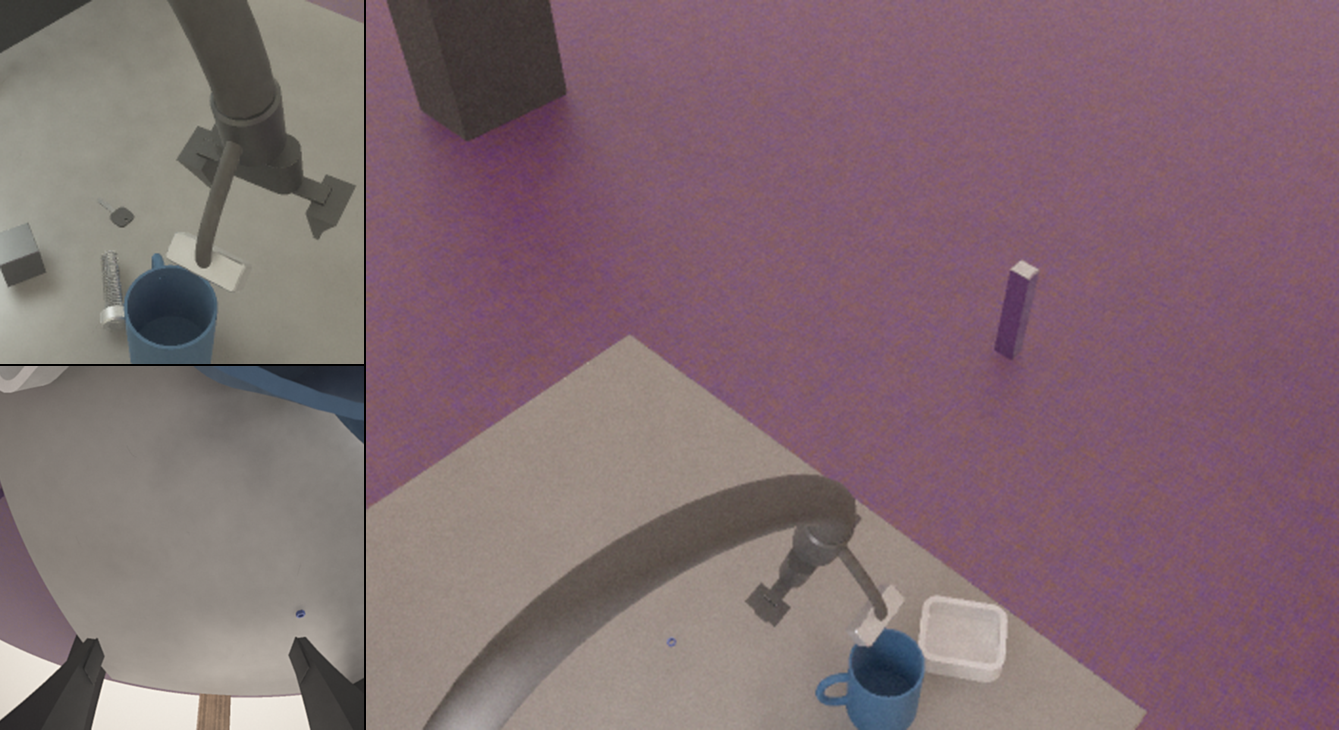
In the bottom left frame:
**Question:** Let me know how far beyond the nut at (300, 613) the spot at pixel (319, 636) sits along the viewing direction.
**Answer:** By about 43 mm.

**Question:** How far back from the lens is the spot at pixel (289, 512)?
**Answer:** I'd estimate 145 mm.

**Question:** Tell me how far into the scene the spot at pixel (51, 488) sits, measured from the camera.
**Answer:** About 157 mm.

**Question:** From this vantage point, how far off is the spot at pixel (161, 538)?
**Answer:** 177 mm, roughly.

**Question:** Report the depth value at the spot at pixel (27, 448).
**Answer:** Close to 134 mm.

**Question:** For this image, determine the depth of the spot at pixel (205, 710).
**Answer:** Maybe 1499 mm.

